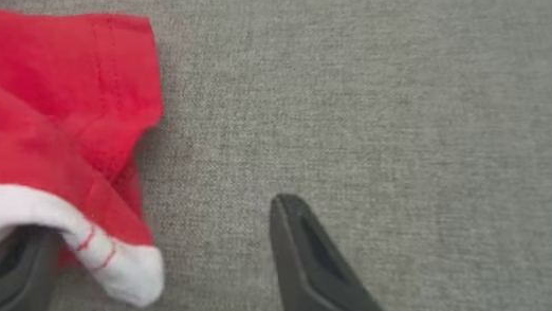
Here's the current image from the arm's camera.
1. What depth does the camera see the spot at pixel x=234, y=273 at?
approximately 12.8 centimetres
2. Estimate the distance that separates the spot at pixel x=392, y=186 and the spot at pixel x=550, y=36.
approximately 6.9 centimetres
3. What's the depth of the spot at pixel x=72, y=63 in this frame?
approximately 14.7 centimetres
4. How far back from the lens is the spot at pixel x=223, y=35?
approximately 17.1 centimetres
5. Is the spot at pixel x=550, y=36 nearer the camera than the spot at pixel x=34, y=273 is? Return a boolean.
false
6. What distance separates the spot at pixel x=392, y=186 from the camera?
approximately 14.0 centimetres
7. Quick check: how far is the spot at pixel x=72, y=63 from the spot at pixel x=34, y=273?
approximately 8.5 centimetres
